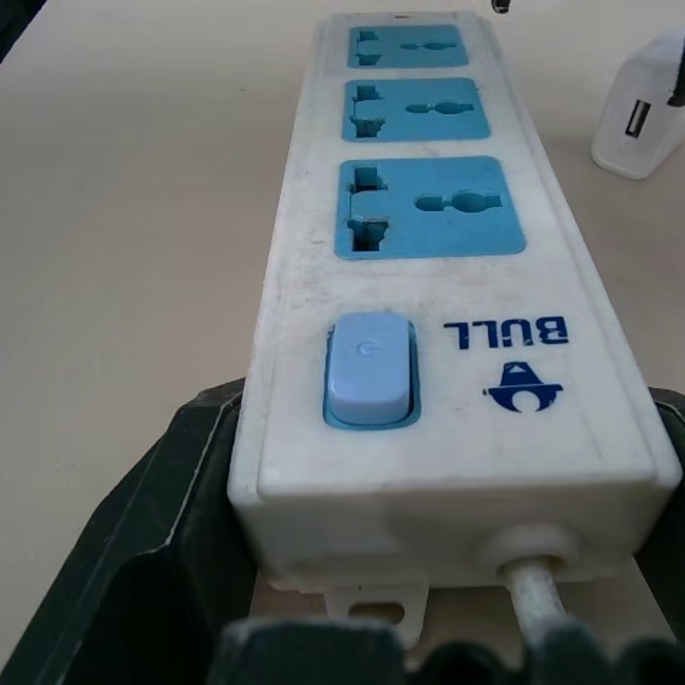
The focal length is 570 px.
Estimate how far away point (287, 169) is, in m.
0.11
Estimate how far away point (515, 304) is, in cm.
8.2
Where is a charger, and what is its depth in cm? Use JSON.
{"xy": [644, 129], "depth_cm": 17.4}
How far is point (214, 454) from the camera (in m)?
0.07
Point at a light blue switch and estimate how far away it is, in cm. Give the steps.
Location: (370, 370)
Edges: (326, 370), (415, 370)
Size in pixels = 415 - 326 = 89 px
Real size ≈ 1.1 cm
Distance = focal length * real size / size in pixels = 570 * 1.1 / 89 = 7.0 cm
